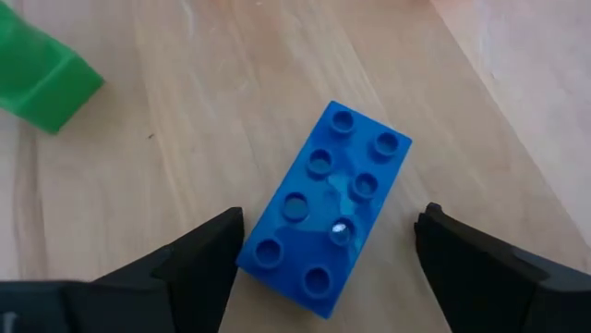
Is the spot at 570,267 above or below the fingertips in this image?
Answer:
below
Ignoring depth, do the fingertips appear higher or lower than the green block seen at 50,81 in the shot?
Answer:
lower
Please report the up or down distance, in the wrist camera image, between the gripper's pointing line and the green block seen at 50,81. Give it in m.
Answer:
up: 0.048 meters
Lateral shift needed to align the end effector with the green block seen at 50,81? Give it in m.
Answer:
left: 0.094 meters
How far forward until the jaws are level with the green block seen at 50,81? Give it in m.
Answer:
0.008 meters
